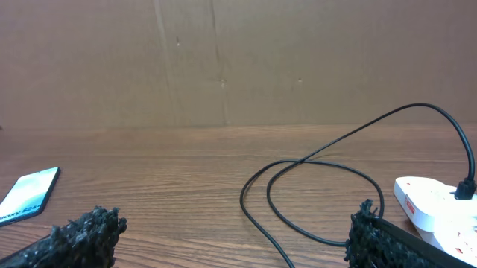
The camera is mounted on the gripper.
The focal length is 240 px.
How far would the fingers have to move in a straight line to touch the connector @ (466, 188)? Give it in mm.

295 mm

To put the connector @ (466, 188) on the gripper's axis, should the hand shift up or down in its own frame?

down

